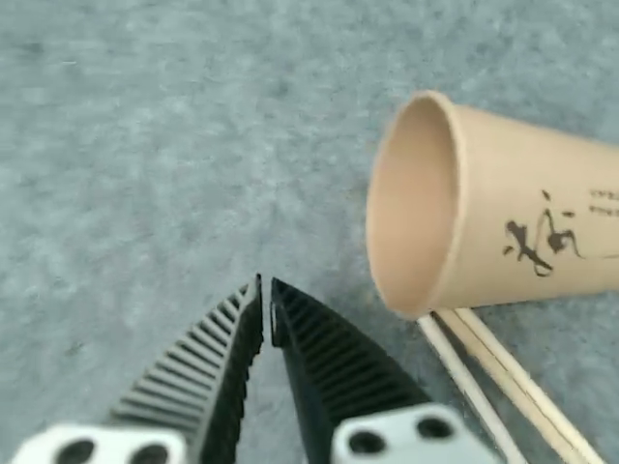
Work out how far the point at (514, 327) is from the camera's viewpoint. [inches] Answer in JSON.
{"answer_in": 6.9}
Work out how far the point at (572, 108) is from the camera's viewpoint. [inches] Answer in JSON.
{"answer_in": 7.5}
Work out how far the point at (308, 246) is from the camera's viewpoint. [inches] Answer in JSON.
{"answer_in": 6.9}
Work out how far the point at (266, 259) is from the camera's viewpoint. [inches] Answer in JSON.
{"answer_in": 6.9}
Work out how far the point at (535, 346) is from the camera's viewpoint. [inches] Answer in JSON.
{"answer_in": 6.9}
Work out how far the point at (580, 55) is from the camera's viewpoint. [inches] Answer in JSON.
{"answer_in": 7.6}
